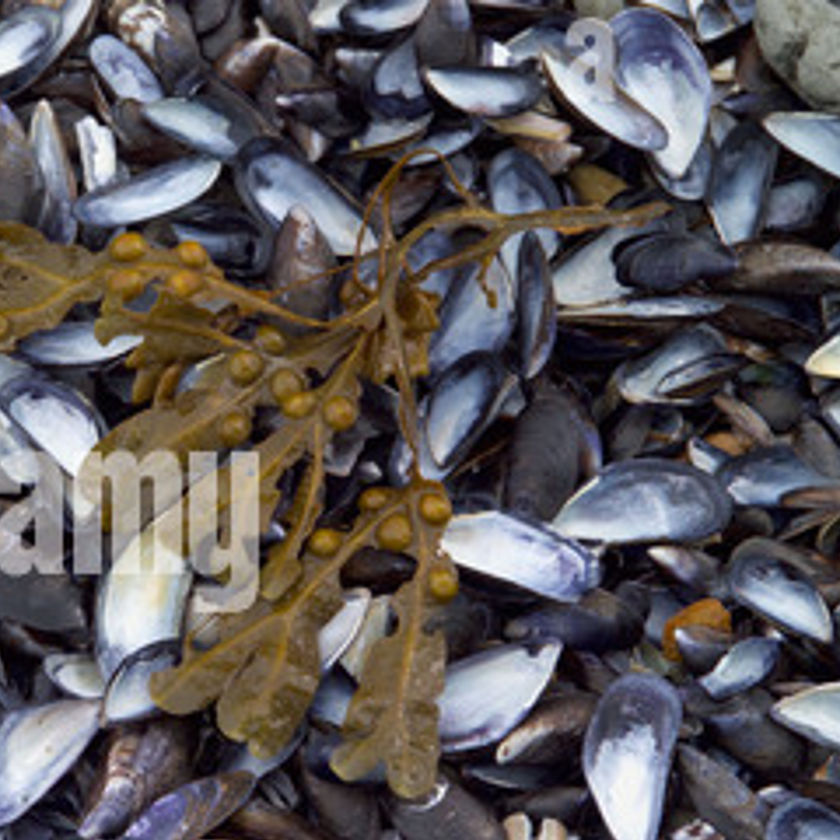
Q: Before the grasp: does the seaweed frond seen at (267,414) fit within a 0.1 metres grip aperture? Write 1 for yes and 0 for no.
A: 0
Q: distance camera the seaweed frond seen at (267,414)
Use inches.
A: 29.3 inches
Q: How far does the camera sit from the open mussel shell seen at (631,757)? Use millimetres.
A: 711 millimetres
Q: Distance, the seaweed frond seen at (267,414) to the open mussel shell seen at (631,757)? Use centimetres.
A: 14.5 centimetres
